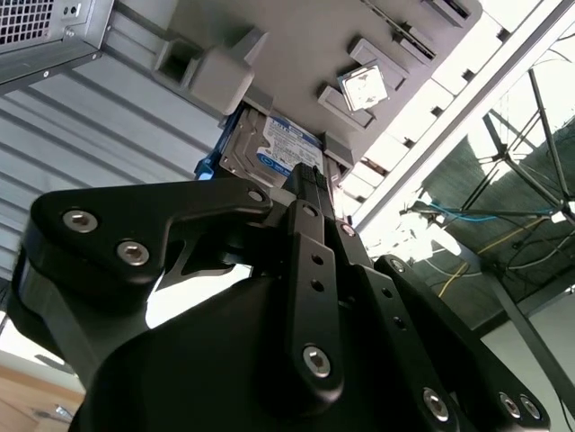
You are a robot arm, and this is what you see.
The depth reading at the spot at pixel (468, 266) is 148.1 cm.
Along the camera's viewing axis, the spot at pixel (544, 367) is 109.3 cm out.
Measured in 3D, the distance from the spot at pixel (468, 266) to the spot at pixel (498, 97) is 132.0 cm.
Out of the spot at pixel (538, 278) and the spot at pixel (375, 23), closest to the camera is the spot at pixel (375, 23).
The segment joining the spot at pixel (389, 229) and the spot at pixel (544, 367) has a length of 66.0 cm.
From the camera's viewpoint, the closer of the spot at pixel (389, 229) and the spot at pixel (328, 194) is the spot at pixel (328, 194).
